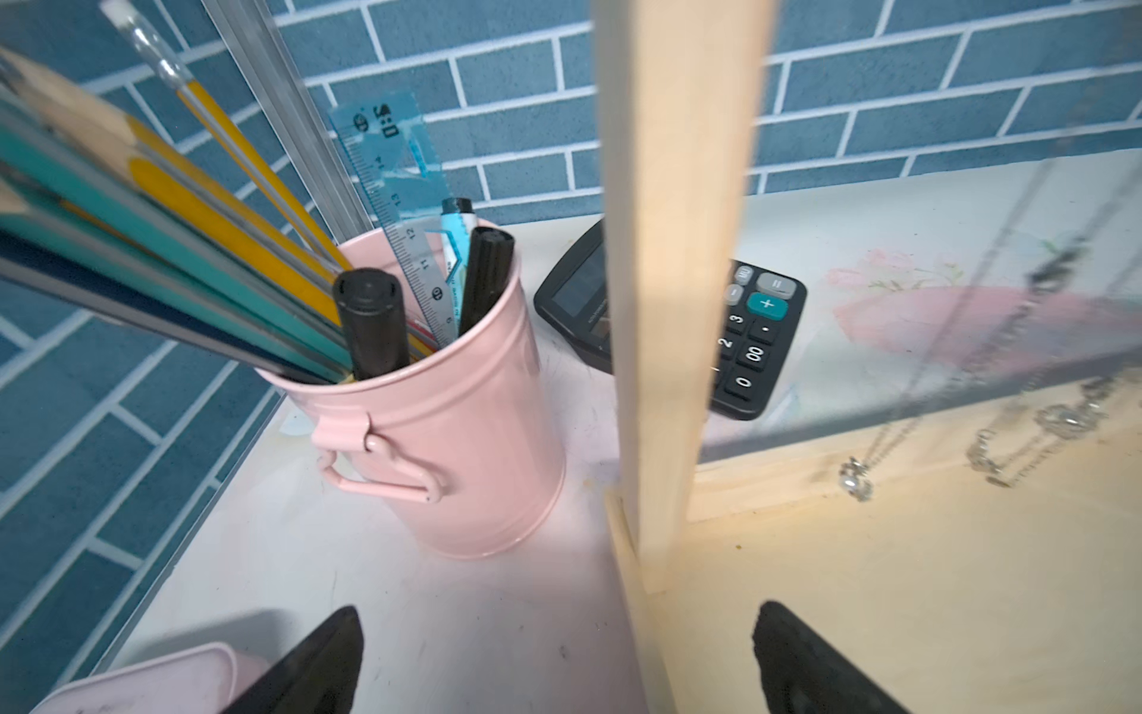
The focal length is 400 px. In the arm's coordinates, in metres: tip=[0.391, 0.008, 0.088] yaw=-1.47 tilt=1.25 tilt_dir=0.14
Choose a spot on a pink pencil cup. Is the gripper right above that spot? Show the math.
Pink pencil cup: pixel (463, 434)
Going straight down, the gripper lands at: (587, 680)
Offset right in the picture ≈ -0.032 m
Offset up in the picture ≈ 0.052 m
Picture right, in the arm's axes = (cos(yaw), sin(yaw)) = (cos(-1.47), sin(-1.47)) = (0.101, -0.995)
Picture up, in the arm's axes = (-sin(yaw), cos(yaw)) = (0.995, 0.101)
Move = offset right · picture right + offset up · picture up = -0.032 · (0.101, -0.995) + 0.052 · (0.995, 0.101) = (0.049, 0.037) m
New position = tip + move = (0.391, 0.008) + (0.049, 0.037) = (0.440, 0.045) m
Length of the move = √(0.049² + 0.037²) = 0.061 m
Lined up (within 0.02 m)? 0.061 ≥ 0.02, so no
